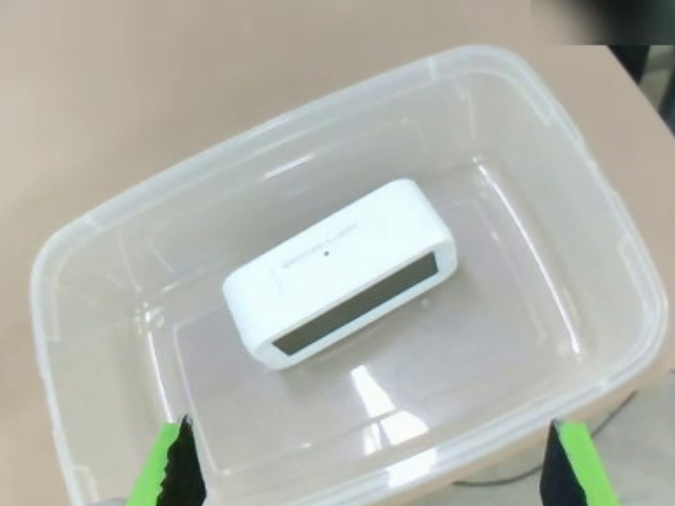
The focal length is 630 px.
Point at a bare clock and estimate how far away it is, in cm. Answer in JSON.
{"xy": [338, 272], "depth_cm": 35.1}
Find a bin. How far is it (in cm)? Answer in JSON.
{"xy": [127, 214], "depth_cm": 37.1}
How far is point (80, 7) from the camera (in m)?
0.594
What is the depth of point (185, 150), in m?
0.494
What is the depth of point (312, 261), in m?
0.356
